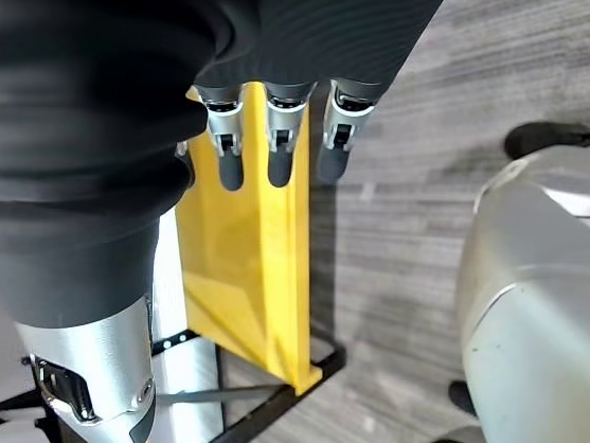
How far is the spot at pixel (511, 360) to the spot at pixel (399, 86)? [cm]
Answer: 54.3
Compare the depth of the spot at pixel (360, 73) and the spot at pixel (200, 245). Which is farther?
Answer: spot at pixel (200, 245)
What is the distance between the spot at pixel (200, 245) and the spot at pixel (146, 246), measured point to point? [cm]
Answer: 69.9
